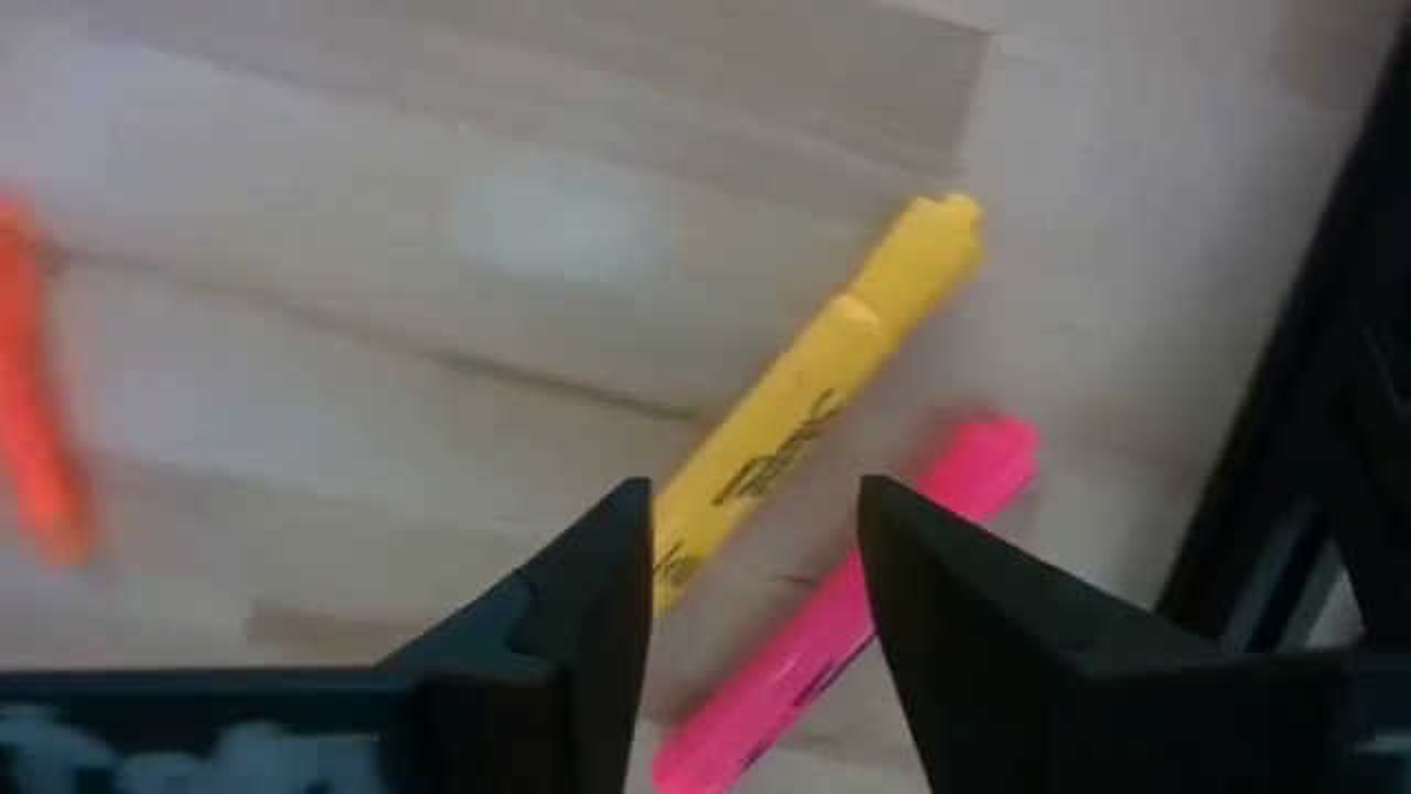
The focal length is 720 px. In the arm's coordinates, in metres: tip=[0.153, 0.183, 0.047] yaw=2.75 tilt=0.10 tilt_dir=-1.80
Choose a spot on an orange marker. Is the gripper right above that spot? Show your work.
Orange marker: at (40, 451)
Where the gripper would land: (756, 427)
Offset right in the picture ≈ -0.165 m
Offset up in the picture ≈ -0.010 m
Picture right, in the arm's axes = (cos(yaw), sin(yaw)) = (cos(2.75), sin(2.75)) = (-0.924, 0.382)
Picture up, in the arm's axes = (-sin(yaw), cos(yaw)) = (-0.382, -0.924)
Move = offset right * picture right + offset up * picture up = -0.165 * (-0.924, 0.382) + (-0.010) * (-0.382, -0.924) = (0.156, -0.054) m
New position = tip + move = (0.153, 0.183) + (0.156, -0.054) = (0.309, 0.129) m
Length of the move = sqrt(0.156^2 + (-0.054)^2) = 0.165 m
Lined up (within 0.02 m)? 0.165 >= 0.02, so no
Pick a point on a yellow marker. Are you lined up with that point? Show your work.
Yellow marker: at (805, 409)
Where the gripper would land: (756, 427)
Offset right in the picture ≈ 0.010 m
Offset up in the picture ≈ 0.004 m
Picture right, in the arm's axes = (cos(yaw), sin(yaw)) = (cos(2.75), sin(2.75)) = (-0.924, 0.382)
Picture up, in the arm's axes = (-sin(yaw), cos(yaw)) = (-0.382, -0.924)
Move = offset right * picture right + offset up * picture up = 0.010 * (-0.924, 0.382) + 0.004 * (-0.382, -0.924) = (-0.011, 0.000) m
New position = tip + move = (0.153, 0.183) + (-0.011, 0.000) = (0.142, 0.183) m
Length of the move = sqrt((-0.011)^2 + 0.000^2) = 0.011 m
Lined up (within 0.02 m)? 0.011 < 0.02, so yes
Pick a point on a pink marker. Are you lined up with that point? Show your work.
Pink marker: at (849, 596)
Where the gripper would land: (756, 427)
Offset right in the picture ≈ 0.022 m
Offset up in the picture ≈ -0.040 m
Picture right, in the arm's axes = (cos(yaw), sin(yaw)) = (cos(2.75), sin(2.75)) = (-0.924, 0.382)
Picture up, in the arm's axes = (-sin(yaw), cos(yaw)) = (-0.382, -0.924)
Move = offset right * picture right + offset up * picture up = 0.022 * (-0.924, 0.382) + (-0.040) * (-0.382, -0.924) = (-0.005, 0.045) m
New position = tip + move = (0.153, 0.183) + (-0.005, 0.045) = (0.148, 0.228) m
Length of the move = sqrt((-0.005)^2 + 0.045^2) = 0.045 m
Lined up (within 0.02 m)? 0.045 >= 0.02, so no
